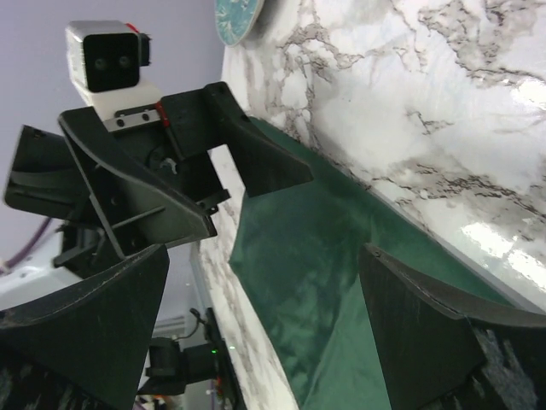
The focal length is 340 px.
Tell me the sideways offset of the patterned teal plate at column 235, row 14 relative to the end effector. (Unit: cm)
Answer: Estimate: 4.5 centimetres left.
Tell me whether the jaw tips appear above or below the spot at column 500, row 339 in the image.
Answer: In the image, the jaw tips are above the spot at column 500, row 339.
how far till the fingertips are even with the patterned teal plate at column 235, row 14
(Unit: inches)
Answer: Looks like 16.3 inches.
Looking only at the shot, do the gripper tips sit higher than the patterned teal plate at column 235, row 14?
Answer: No.
